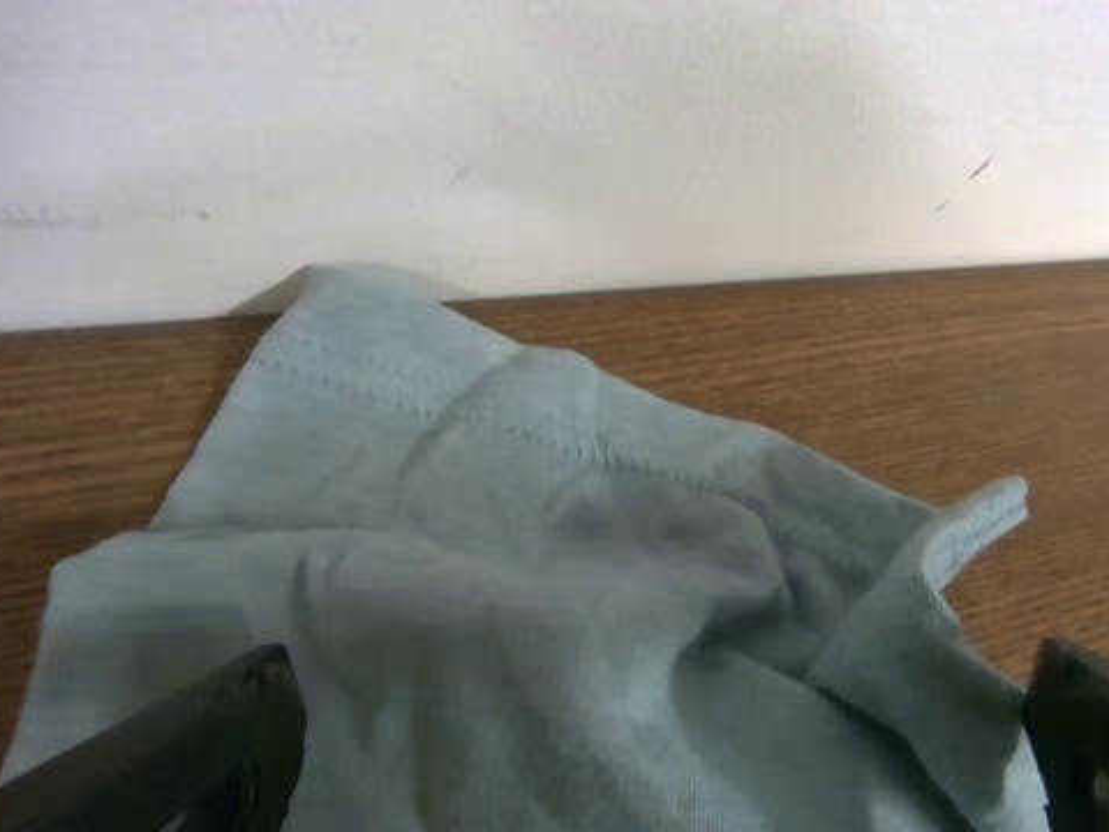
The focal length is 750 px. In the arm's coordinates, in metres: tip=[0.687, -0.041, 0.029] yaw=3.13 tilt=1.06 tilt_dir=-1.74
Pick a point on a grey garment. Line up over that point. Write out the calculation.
Grey garment: at (604, 608)
Spot straight below the gripper: (629, 715)
Gap right in the image ≈ -0.004 m
Gap up in the image ≈ 0.016 m
Image right, in the arm's axes = (cos(yaw), sin(yaw)) = (cos(3.13), sin(3.13)) = (-1.000, 0.012)
Image up, in the arm's axes = (-sin(yaw), cos(yaw)) = (-0.012, -1.000)
Move = gap right × image right + gap up × image up = -0.004 × (-1.000, 0.012) + 0.016 × (-0.012, -1.000) = (0.004, -0.016) m
New position = tip + move = (0.687, -0.041) + (0.004, -0.016) = (0.691, -0.057) m
Distance to move = √(0.004² + (-0.016)²) = 0.016 m
Lined up before the move (within 0.02 m)? 0.016 < 0.02, so yes
